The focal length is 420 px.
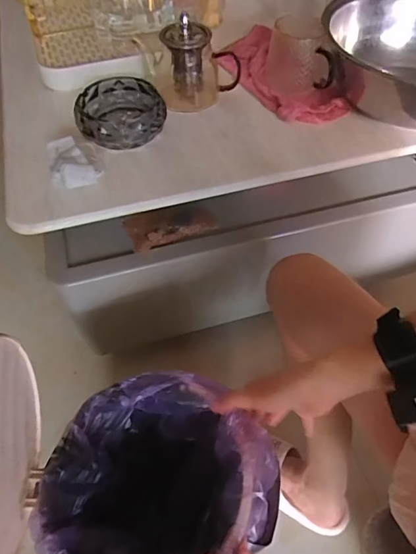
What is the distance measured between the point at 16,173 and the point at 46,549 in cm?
44.8

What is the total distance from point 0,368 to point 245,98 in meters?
0.524

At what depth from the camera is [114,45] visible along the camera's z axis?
0.717 meters

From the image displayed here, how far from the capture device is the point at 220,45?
0.880m

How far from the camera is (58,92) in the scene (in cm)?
67.9

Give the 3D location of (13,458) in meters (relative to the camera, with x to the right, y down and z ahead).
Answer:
(-0.206, 0.193, 0.447)

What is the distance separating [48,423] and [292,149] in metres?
0.679

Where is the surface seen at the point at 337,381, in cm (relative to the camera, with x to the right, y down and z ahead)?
(12.4, 10.0, 40.4)

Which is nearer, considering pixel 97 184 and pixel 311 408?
pixel 311 408

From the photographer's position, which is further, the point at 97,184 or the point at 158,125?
the point at 158,125

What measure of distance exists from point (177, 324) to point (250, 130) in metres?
0.381

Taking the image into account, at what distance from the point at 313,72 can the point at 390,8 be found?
0.221 meters

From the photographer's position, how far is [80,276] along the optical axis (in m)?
0.648

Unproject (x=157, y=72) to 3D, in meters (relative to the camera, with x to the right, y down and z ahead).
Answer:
(-0.078, -0.317, 0.657)

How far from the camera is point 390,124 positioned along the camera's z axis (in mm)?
626

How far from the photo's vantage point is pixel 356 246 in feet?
2.543

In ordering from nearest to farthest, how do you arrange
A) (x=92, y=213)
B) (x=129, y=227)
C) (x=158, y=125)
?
(x=92, y=213) < (x=158, y=125) < (x=129, y=227)

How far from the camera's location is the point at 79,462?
1.568 feet

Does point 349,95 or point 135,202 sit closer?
point 135,202

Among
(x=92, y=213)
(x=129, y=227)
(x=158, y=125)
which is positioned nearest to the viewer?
(x=92, y=213)

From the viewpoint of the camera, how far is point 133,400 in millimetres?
498

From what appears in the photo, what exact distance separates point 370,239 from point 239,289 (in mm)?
255

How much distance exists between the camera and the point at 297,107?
631mm
